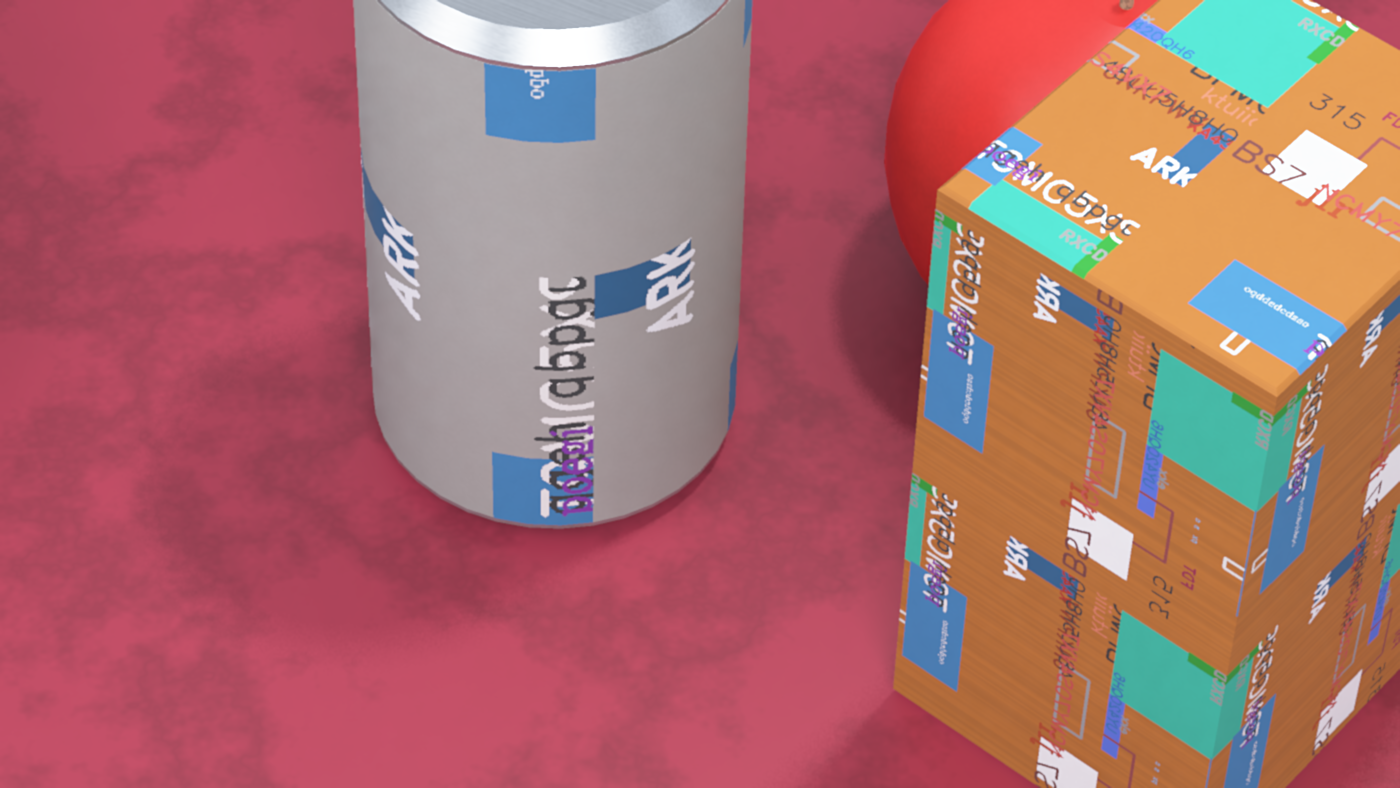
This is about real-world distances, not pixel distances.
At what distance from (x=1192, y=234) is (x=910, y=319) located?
162 millimetres

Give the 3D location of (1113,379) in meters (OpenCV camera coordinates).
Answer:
(0.063, -0.002, 0.672)

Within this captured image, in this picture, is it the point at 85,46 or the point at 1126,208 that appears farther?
the point at 85,46

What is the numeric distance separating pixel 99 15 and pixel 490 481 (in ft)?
0.51

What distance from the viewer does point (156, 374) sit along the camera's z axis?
0.81 m

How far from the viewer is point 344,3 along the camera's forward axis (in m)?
0.88

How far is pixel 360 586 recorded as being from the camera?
0.78m

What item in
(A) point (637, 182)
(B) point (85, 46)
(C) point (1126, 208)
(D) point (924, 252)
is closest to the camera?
(C) point (1126, 208)

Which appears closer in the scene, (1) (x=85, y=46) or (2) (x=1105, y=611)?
(2) (x=1105, y=611)

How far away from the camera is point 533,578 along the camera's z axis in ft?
2.57

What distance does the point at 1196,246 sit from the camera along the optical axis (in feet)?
2.19

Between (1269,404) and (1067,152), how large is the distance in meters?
0.06

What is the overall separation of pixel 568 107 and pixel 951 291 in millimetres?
70

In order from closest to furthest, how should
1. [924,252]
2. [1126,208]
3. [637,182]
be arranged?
[1126,208] → [637,182] → [924,252]

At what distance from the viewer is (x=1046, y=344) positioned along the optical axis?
26.71 inches

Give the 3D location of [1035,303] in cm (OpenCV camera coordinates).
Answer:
(5.1, -1.4, 67.4)

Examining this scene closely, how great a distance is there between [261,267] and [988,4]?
0.15 metres

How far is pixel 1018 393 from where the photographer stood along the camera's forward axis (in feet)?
2.27

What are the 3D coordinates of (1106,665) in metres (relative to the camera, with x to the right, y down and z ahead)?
(0.066, 0.044, 0.718)

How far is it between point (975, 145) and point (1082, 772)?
0.11 m

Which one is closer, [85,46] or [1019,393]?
[1019,393]

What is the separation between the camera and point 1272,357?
25.67 inches

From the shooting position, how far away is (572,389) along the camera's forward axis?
2.486 feet
